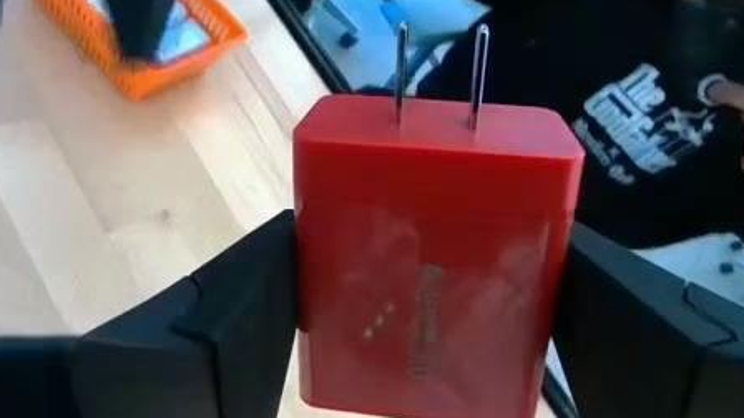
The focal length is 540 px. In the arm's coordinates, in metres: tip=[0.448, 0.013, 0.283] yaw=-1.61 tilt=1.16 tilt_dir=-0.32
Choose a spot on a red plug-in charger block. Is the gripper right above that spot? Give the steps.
Red plug-in charger block: pixel (430, 259)
Where the gripper would land: (416, 235)
Gap right in the picture ≈ -0.006 m, ignoring height (the point only appears right of the landing spot because of the viewpoint)
Gap up in the picture ≈ -0.014 m
Picture right, in the arm's axes = (cos(yaw), sin(yaw)) = (cos(-1.61), sin(-1.61)) = (-0.039, -0.999)
Picture up, in the arm's axes = (-sin(yaw), cos(yaw)) = (0.999, -0.039)
Move = gap right × picture right + gap up × picture up = -0.006 × (-0.039, -0.999) + (-0.014) × (0.999, -0.039) = (-0.014, 0.007) m
Target = tip + move = (0.448, 0.013) + (-0.014, 0.007) = (0.434, 0.020) m
Distance to move = √((-0.014)² + 0.007²) = 0.016 m
Lined up (within 0.02 m)? 0.016 < 0.02, so yes
